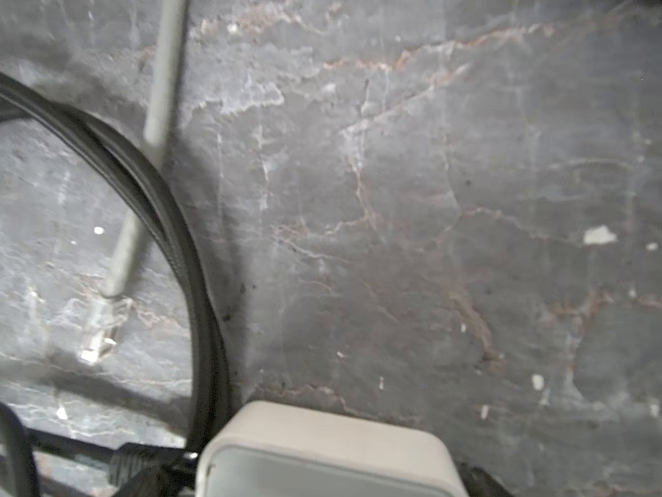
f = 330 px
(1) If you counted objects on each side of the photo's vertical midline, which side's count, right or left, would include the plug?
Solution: left
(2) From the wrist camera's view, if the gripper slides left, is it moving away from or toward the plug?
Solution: toward
